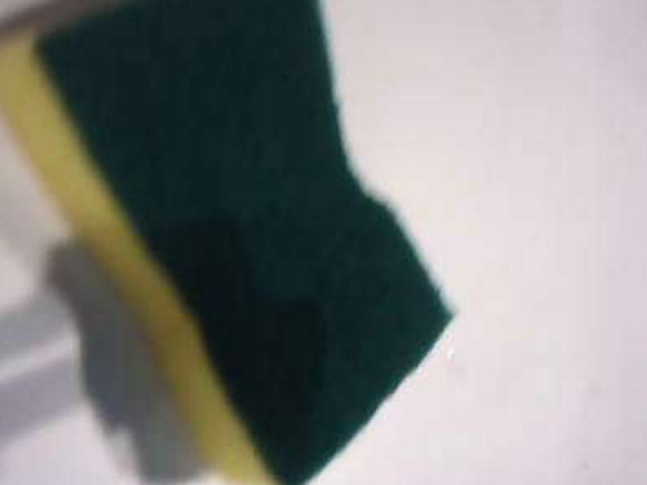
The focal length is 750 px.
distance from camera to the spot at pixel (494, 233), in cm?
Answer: 27.4 centimeters.
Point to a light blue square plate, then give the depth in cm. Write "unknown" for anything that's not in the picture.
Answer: unknown
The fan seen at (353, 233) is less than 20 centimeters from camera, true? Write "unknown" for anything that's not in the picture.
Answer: unknown
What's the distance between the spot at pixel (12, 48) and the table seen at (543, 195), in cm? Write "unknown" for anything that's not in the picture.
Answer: 21.4 centimeters.
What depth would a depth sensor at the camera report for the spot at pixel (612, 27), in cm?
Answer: 35.6 centimeters.
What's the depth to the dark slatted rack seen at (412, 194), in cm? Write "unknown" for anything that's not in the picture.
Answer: unknown
